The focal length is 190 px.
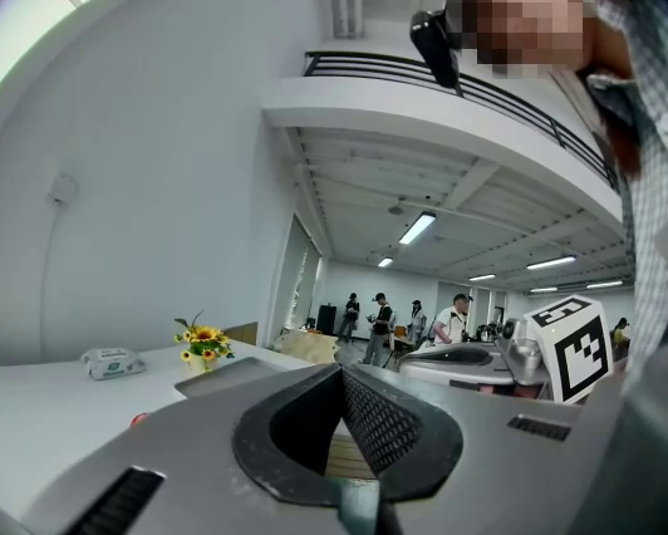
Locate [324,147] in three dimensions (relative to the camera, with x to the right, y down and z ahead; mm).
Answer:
(-106, -1326, 1906)

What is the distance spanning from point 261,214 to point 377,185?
1.559 m

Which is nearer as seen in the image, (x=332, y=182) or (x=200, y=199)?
(x=200, y=199)

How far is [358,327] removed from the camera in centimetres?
428.0

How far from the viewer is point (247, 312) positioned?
63.60 inches

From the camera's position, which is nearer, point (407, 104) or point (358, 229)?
point (407, 104)

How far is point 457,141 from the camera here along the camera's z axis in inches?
45.90

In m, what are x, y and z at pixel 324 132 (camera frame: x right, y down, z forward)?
(-0.098, -1.372, 1.704)

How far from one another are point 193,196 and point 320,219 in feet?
9.133

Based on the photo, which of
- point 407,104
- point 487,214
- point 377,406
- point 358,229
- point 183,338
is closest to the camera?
point 377,406

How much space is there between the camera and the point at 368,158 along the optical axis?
195.3 cm

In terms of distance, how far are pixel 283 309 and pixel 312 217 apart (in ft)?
5.630

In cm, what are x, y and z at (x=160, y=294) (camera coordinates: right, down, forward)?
(-81.8, 12.0, 70.6)

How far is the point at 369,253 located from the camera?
4945 millimetres

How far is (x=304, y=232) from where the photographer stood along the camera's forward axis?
373.1cm

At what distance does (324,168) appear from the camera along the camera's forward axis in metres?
2.259

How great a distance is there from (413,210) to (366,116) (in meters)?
1.873

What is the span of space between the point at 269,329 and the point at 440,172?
2667mm

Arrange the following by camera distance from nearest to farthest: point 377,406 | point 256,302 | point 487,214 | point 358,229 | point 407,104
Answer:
1. point 377,406
2. point 407,104
3. point 256,302
4. point 487,214
5. point 358,229

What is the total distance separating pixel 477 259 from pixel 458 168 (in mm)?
2680

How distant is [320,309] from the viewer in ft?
14.460

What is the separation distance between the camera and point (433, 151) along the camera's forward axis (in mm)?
1607

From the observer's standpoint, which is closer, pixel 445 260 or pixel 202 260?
pixel 202 260
